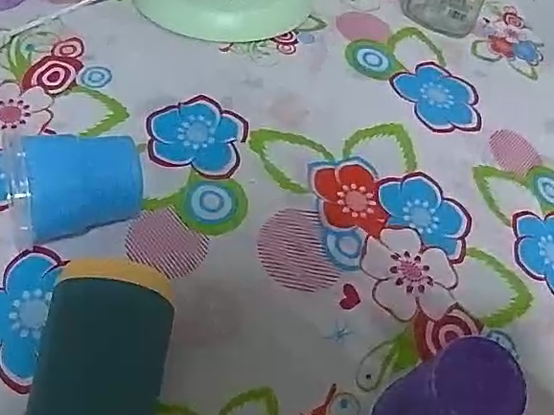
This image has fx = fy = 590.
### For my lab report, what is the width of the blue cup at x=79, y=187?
Roughly 81 mm.

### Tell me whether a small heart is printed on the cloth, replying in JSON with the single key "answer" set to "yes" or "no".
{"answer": "yes"}

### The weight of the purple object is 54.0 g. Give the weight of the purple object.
54.0 g

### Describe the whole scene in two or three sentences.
A white cloth printed with blue, red and white flowers covers the surface. A blue cup-like item lies on the left, with a dark green object with a yellow end below it and a purple object at the bottom right. At the top edge are a pale green round base and part of a clear glass or plastic container.

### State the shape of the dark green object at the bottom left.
Roughly cylindrical

